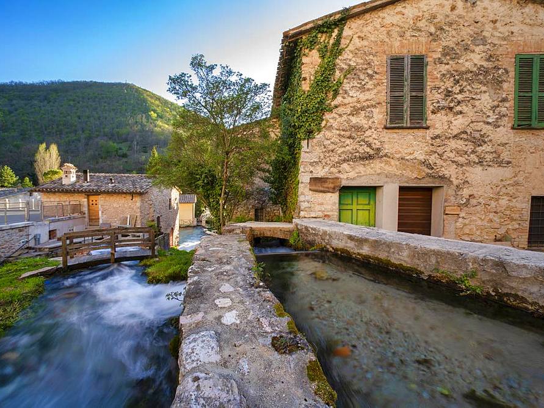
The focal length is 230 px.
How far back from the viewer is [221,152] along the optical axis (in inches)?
261

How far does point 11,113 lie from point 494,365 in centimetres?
7365

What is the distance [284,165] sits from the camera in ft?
24.8

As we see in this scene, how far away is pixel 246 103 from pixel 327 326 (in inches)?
226

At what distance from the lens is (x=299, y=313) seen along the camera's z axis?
2698mm

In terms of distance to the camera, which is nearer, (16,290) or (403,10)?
(16,290)

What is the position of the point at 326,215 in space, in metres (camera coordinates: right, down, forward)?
(1.45, 0.32, 6.31)

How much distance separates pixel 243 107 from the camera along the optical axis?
6372 mm

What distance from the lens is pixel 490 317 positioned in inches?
96.7

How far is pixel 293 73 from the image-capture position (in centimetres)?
702

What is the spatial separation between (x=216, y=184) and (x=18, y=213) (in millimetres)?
12635

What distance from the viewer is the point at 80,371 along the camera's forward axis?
230 cm

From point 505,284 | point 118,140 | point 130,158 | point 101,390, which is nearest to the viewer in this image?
point 101,390

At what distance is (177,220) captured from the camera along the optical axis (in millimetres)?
24779

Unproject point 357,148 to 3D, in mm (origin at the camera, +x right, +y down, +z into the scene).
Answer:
(2213, -1458, 6213)

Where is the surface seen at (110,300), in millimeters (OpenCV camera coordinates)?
(-2766, 1640, 3870)

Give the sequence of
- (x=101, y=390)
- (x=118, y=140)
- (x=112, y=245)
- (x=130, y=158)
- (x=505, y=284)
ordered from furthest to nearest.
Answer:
(x=118, y=140), (x=130, y=158), (x=112, y=245), (x=505, y=284), (x=101, y=390)

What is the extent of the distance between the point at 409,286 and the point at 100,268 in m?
6.47

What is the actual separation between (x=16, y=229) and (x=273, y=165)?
1136cm

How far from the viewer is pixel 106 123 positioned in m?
50.9

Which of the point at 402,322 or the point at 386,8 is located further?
the point at 386,8

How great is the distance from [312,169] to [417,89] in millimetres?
3300

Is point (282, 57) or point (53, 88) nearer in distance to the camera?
point (282, 57)
